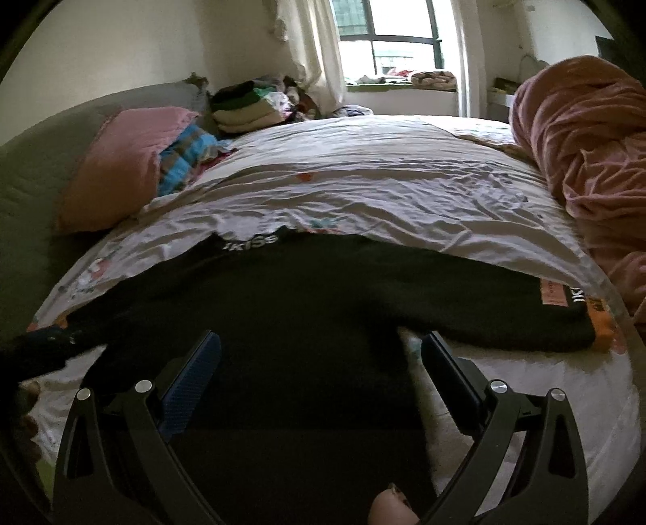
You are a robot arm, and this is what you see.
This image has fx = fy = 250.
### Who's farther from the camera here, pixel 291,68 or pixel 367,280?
Pixel 291,68

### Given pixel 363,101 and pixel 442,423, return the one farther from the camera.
Pixel 363,101

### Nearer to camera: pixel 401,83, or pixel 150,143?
Pixel 150,143

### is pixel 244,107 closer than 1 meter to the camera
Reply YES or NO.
NO

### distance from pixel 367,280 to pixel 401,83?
2.78 meters

